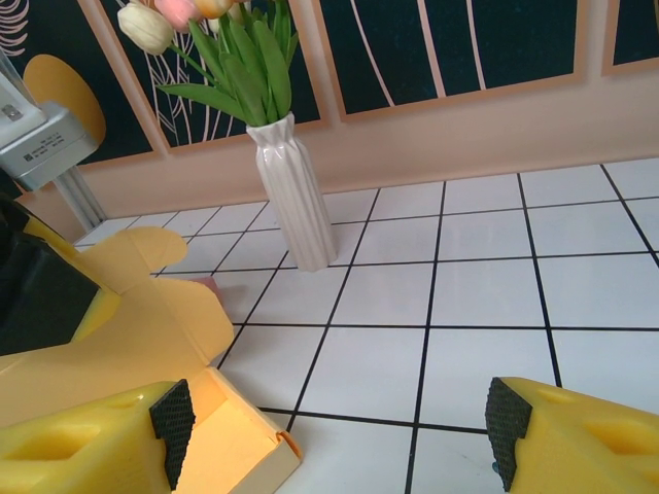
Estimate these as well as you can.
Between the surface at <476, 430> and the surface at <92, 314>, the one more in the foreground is the surface at <92, 314>.
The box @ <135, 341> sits 12in from the camera.
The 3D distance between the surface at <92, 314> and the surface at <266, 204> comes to 19in.
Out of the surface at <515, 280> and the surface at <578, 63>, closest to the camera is the surface at <515, 280>.
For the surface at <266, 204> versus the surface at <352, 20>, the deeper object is the surface at <266, 204>.
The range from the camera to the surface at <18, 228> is 9in.
